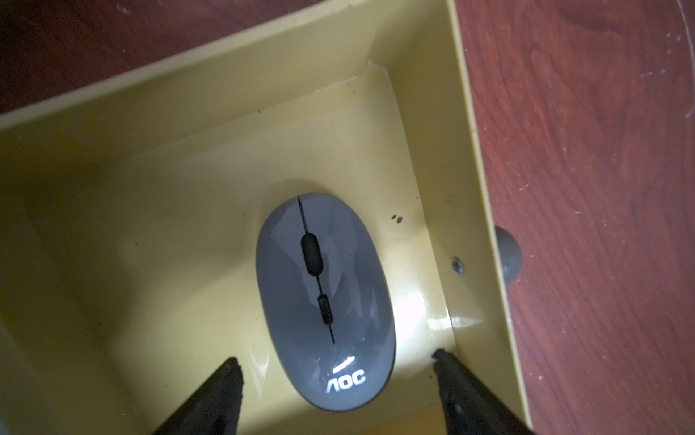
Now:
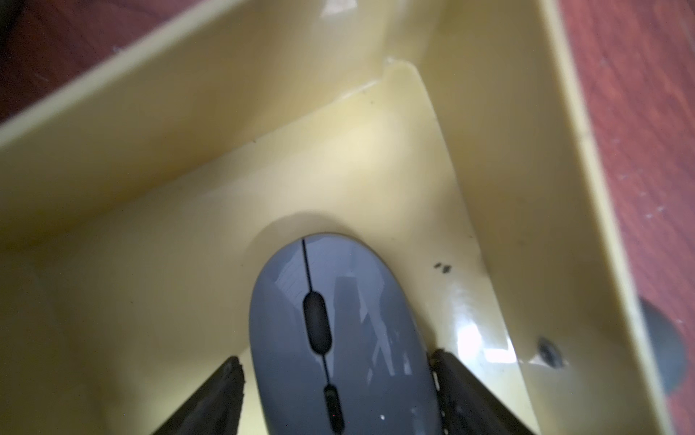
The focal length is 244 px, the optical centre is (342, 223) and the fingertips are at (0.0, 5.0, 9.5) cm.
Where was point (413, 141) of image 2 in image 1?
[382, 125]
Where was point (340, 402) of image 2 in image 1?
[330, 306]
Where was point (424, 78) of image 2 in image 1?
[392, 80]
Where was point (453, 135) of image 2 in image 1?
[409, 124]
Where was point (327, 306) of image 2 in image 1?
[320, 242]
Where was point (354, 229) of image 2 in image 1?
[336, 190]
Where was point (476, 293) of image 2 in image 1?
[418, 238]
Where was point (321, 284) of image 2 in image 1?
[316, 226]
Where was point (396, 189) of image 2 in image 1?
[368, 160]
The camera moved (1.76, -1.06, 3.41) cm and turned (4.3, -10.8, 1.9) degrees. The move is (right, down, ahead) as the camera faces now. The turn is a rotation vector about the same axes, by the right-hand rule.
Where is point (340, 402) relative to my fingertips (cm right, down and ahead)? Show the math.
Same point in image 1: (330, 306)
Lens distortion: small
Without the rotation = (330, 306) rotated by (-4.3, 10.8, -1.9) degrees = (380, 328)
Shift in y = 328 − 402 = -74 px
Pixels from centre = 328 − 223 = 105 px
Depth = (focal length × move down − pixels from centre × move ahead) ÷ shift = (244 × (-1.06) − 105 × 3.41) ÷ (-74) = (-258.64 − 358.05) ÷ (-74) = -616.69 ÷ (-74) = 8.3 cm
Right of the camera ≈ -0.1 cm
Down from the camera ≈ 5.7 cm
From the fingertips = (right, down, depth) − fingertips = (-0.1, 5.7, 8.3) − (0.0, 5.0, 9.5) = (-0.1, 0.7, -1.2) cm
Between the fingers? yes
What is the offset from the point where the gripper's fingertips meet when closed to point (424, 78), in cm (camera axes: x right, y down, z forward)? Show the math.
Same point in image 1: (392, 80)
Lens distortion: small, but non-square pixels can throw off triangulation
Estimated depth ≈ 9.3 cm
Right of the camera ≈ 3.1 cm
Down from the camera ≈ -5.2 cm
From the fingertips = (right, down, depth) − fingertips = (3.1, -5.2, 9.3) − (0.0, 5.0, 9.5) = (3.1, -10.2, -0.2) cm
Between the fingers? no
